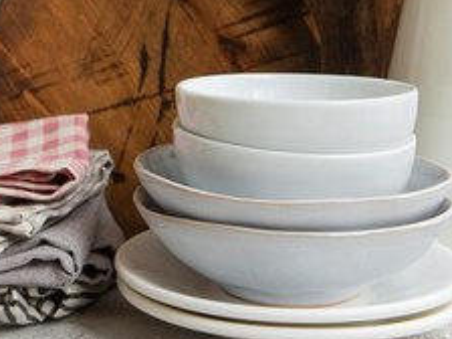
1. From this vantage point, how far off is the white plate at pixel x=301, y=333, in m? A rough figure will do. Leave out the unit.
1.2
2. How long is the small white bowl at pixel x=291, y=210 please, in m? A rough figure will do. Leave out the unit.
0.2
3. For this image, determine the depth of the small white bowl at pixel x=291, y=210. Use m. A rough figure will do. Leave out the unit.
1.2
